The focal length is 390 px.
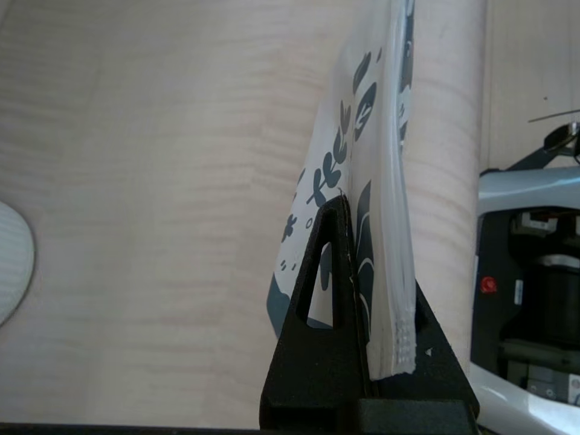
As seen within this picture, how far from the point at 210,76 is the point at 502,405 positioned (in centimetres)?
63.9

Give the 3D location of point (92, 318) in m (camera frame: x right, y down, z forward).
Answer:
(-0.113, 0.058, 0.231)

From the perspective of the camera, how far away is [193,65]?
0.271 metres

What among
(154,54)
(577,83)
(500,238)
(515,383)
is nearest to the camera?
(154,54)

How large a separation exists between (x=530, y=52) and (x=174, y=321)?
1236mm

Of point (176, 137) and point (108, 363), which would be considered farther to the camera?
point (176, 137)

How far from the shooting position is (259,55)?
0.263m

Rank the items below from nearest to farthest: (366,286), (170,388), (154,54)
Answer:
(366,286)
(170,388)
(154,54)

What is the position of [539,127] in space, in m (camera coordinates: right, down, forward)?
(0.663, -0.240, 1.002)

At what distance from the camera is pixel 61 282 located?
0.242m

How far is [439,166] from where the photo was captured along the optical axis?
0.217 metres

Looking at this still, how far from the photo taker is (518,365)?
25.33 inches

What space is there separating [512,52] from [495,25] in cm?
10.6

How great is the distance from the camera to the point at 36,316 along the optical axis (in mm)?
239

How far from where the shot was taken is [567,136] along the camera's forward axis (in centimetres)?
48.1

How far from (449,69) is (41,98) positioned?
27.9 cm

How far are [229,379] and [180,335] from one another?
3.7 centimetres

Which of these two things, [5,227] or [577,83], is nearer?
[5,227]

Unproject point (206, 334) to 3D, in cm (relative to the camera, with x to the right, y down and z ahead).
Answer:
(-4.5, 6.3, 21.4)

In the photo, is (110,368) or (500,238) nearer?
(110,368)

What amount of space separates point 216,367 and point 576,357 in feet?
2.363

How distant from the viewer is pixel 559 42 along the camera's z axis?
105.6 cm

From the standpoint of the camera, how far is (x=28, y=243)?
0.817ft
